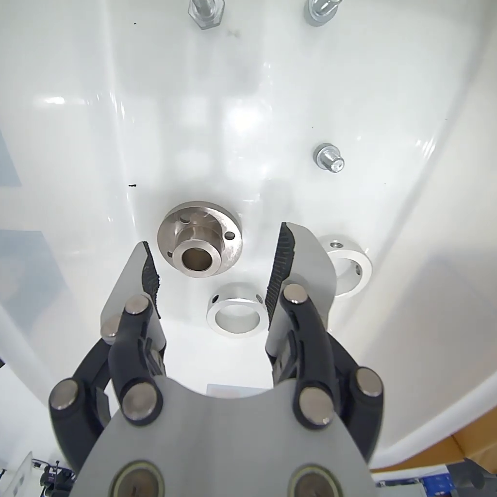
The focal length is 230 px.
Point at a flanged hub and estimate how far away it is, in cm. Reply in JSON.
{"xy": [199, 240], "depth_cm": 13.6}
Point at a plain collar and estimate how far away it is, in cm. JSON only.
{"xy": [237, 316], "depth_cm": 21.1}
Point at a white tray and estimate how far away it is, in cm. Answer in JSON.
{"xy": [78, 142], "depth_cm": 12.8}
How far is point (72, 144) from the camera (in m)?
0.13
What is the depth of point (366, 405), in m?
0.06
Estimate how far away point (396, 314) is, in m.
0.19
